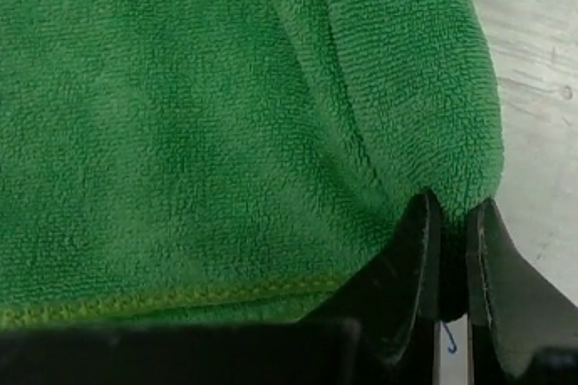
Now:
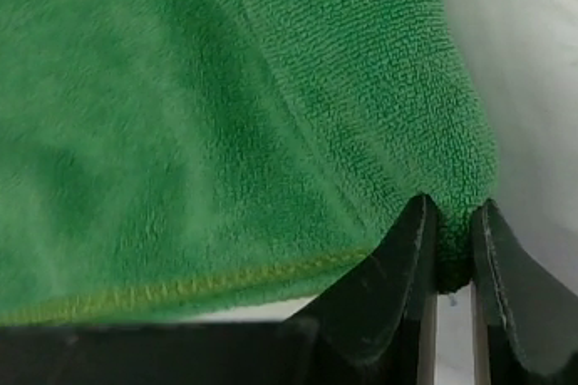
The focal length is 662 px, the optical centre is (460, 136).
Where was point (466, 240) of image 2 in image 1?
on the gripper
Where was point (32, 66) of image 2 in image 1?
out of view
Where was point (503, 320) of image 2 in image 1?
on the gripper
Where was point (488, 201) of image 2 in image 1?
on the gripper
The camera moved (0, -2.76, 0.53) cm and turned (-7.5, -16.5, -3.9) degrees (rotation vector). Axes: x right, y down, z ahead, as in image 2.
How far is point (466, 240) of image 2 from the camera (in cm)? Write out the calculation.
Same point in image 1: it moves with the camera, so can't triangulate
Depth ~ 14.2 cm
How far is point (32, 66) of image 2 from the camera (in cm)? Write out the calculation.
Same point in image 1: out of view, so can't triangulate
Depth ~ 18.1 cm
